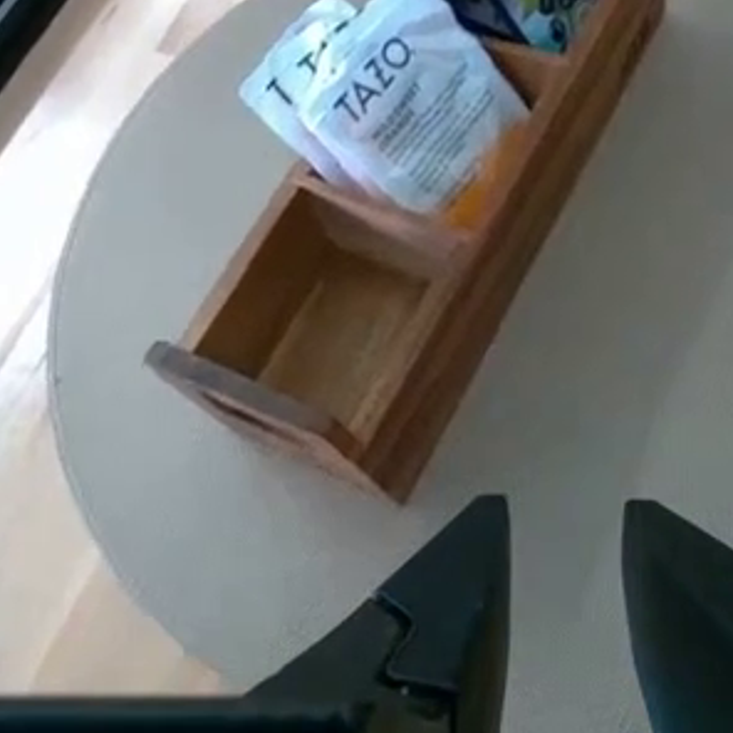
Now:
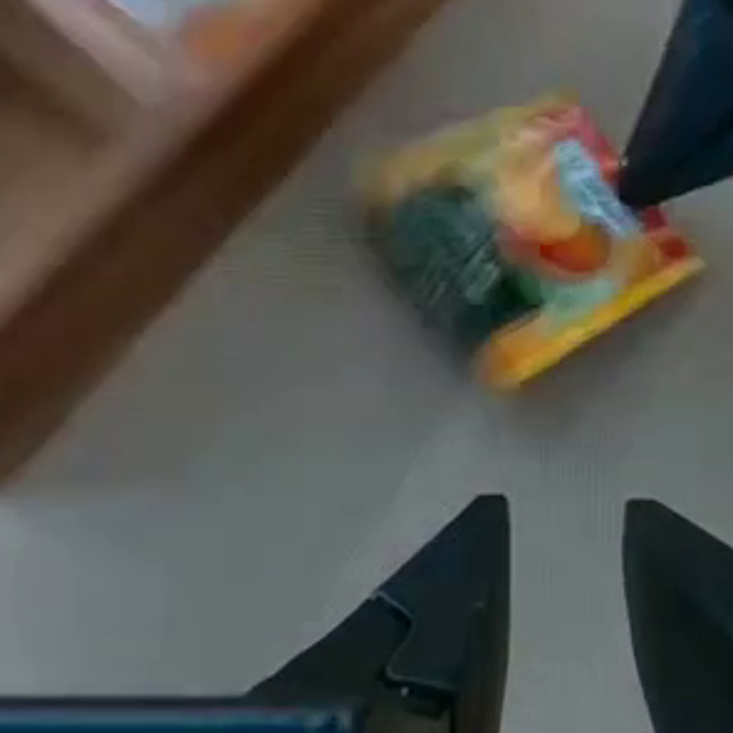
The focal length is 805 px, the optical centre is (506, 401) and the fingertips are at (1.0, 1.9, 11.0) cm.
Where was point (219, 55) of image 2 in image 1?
[473, 215]
